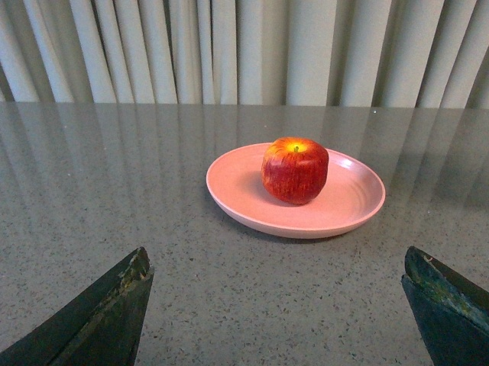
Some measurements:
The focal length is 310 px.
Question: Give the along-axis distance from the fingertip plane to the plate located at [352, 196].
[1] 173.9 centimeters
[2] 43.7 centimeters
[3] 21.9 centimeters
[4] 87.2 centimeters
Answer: [3] 21.9 centimeters

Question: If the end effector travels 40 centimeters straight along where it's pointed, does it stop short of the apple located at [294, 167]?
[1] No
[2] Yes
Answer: [1] No

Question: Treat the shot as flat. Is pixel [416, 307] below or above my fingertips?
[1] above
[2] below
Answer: [2] below

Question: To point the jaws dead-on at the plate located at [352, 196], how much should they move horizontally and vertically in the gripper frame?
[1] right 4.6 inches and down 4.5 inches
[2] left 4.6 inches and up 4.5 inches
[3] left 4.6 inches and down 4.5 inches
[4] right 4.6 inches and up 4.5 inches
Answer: [1] right 4.6 inches and down 4.5 inches

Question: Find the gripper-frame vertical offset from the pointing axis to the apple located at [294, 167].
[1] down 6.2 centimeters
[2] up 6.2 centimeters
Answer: [1] down 6.2 centimeters

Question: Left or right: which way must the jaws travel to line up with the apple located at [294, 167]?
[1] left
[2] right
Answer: [2] right

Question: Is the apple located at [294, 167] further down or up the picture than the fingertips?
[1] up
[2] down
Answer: [1] up

